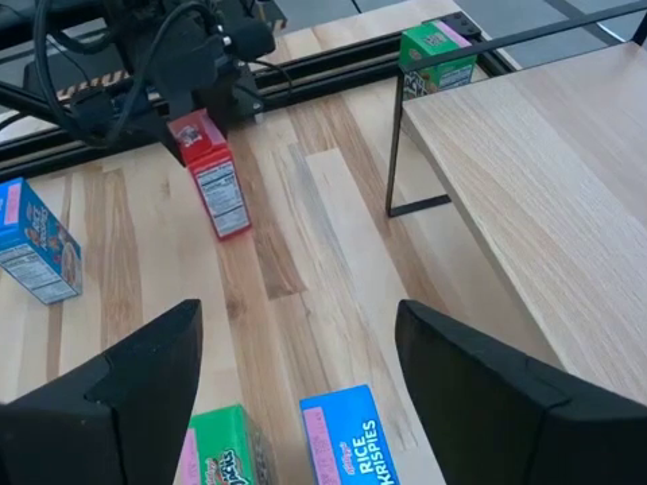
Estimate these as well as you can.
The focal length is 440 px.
Is the blue cereal box @ (23, 237) less than 20cm from where the fingers end?
A: No
B: Yes
A: No

What is the two-direction offset between the gripper axis and the green box @ (427, 39)?
A: left: 16cm, down: 10cm
B: right: 16cm, up: 10cm
C: right: 16cm, down: 10cm
D: left: 16cm, up: 10cm
B: right: 16cm, up: 10cm

Compared with the jaws, is the red box @ (206, 154) on the left or the right?
A: left
B: right
A: left

Give the along-axis distance from the fingertip plane to the red box @ (206, 154).
A: 15cm
B: 31cm
C: 46cm
D: 21cm
B: 31cm

Advance the TCP 20cm along its approach direction: would it remain short of the green box @ (427, 39)?
A: No
B: Yes
B: Yes

